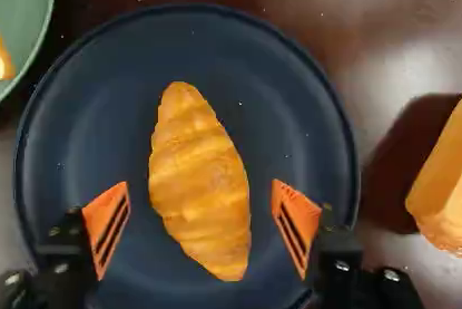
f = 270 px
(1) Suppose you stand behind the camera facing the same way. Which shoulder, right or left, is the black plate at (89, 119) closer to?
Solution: left
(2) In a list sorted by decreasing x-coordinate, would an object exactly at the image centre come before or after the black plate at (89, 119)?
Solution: before
